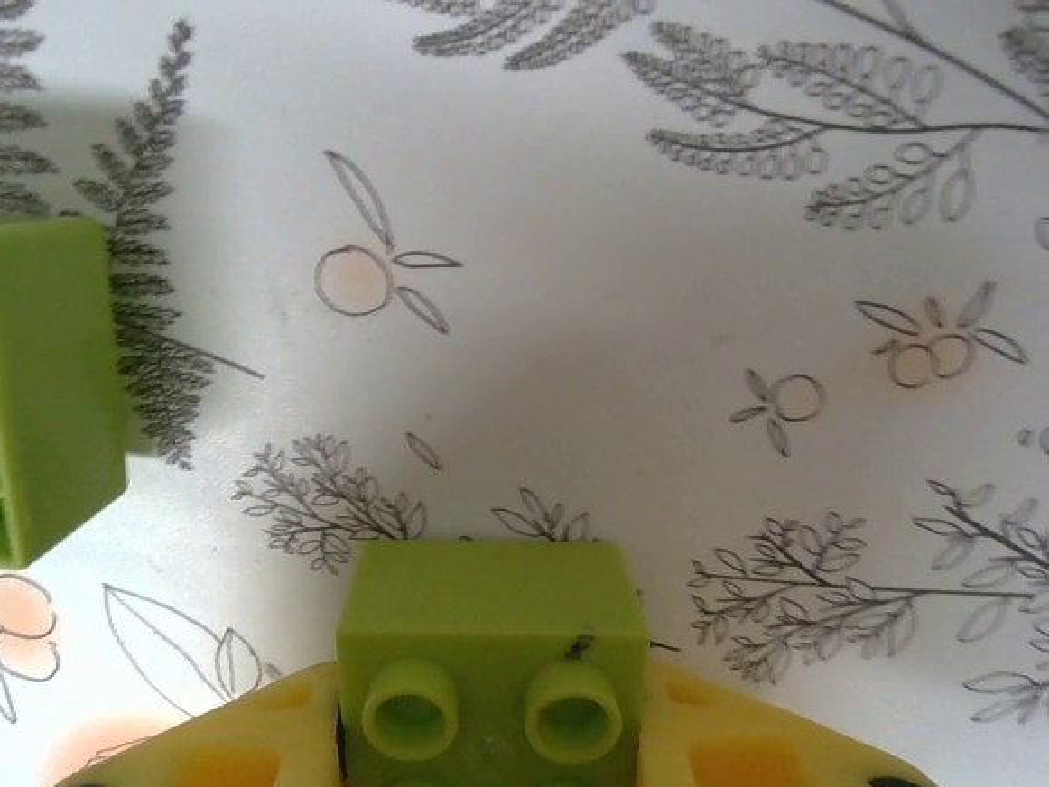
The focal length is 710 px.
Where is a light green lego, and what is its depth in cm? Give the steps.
Pixel: (8, 388)
Opposite edges: (9, 221), (9, 567)
Apparent size = 567 - 221 = 346 px
Physical size ≈ 3.2 cm
Depth = focal length * physical size / apparent size = 710 * 3.2 / 346 = 6.6 cm
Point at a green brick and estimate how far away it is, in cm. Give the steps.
Pixel: (481, 645)
Opposite edges: (340, 703), (641, 703)
Apparent size = 641 - 340 = 301 px
Physical size ≈ 3.2 cm
Depth = focal length * physical size / apparent size = 710 * 3.2 / 301 = 7.5 cm
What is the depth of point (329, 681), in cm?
8.4
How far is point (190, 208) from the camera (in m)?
0.08
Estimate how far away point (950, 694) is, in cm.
9.2
